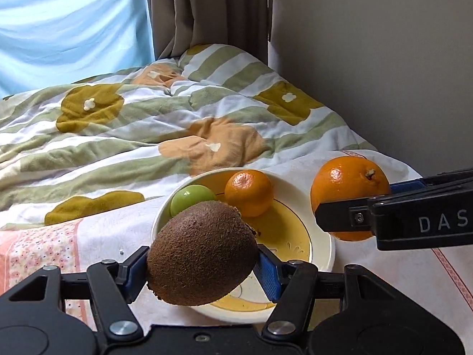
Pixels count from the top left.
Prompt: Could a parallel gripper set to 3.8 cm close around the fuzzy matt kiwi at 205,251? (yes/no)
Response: No.

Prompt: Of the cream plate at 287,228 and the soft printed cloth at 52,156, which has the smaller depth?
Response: The cream plate.

